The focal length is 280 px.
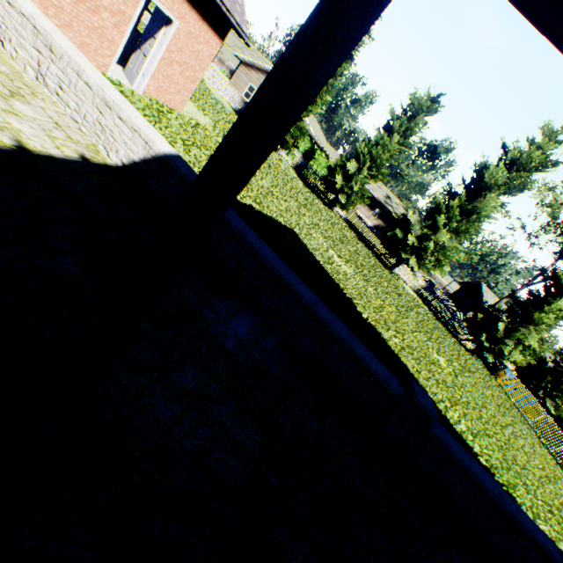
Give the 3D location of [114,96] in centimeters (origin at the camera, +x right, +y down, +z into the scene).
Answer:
(-253, -281, 427)

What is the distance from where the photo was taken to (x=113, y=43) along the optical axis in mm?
6988

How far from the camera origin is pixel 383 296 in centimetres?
1350

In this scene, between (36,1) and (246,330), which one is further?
(36,1)

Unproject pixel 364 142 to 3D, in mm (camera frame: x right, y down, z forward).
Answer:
(6220, -10367, 21062)

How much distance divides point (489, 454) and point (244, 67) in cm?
3798

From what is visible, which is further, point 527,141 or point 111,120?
point 527,141

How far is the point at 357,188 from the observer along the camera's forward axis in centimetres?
2161

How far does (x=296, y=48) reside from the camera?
110 cm

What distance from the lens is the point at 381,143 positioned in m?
20.3

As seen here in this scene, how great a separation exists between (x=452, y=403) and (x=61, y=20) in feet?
46.4

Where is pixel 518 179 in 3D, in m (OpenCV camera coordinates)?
(15.11, -6.53, 17.94)

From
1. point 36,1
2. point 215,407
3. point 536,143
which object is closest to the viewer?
point 215,407

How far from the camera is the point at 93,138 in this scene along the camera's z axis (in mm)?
4520

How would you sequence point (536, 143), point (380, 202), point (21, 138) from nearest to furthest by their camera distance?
point (21, 138)
point (536, 143)
point (380, 202)

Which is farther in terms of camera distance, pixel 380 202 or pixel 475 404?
pixel 380 202

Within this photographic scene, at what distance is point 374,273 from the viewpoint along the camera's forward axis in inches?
639

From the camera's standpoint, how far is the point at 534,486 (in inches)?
351

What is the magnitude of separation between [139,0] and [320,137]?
35.3 meters

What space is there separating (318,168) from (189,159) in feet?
93.1

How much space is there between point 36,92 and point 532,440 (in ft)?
75.4

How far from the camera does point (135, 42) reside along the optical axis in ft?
33.0

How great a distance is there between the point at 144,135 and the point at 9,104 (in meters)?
1.63
